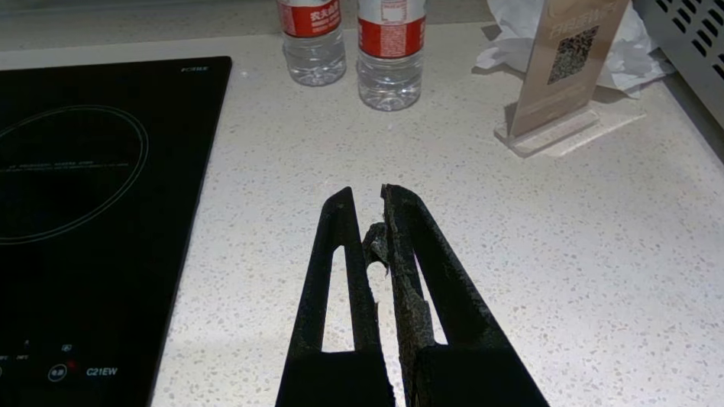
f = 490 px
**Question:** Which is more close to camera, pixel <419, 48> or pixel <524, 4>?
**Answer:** I'd say pixel <419, 48>.

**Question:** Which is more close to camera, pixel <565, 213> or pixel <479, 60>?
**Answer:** I'd say pixel <565, 213>.

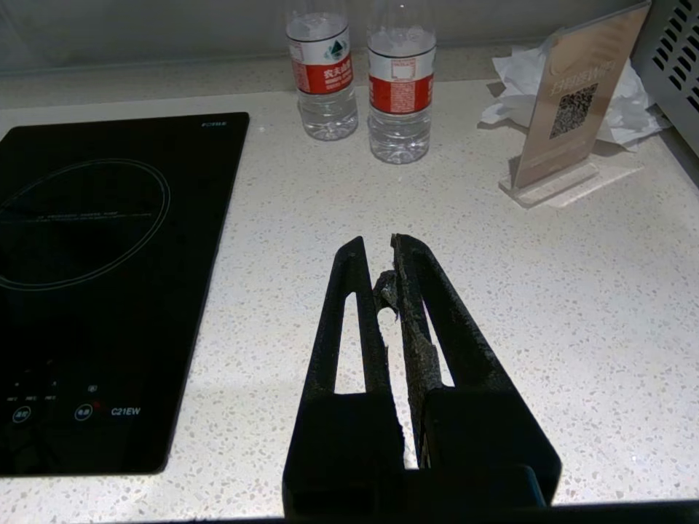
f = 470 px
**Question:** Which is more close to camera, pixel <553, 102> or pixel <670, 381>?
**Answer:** I'd say pixel <670, 381>.

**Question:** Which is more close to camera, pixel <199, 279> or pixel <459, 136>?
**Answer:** I'd say pixel <199, 279>.

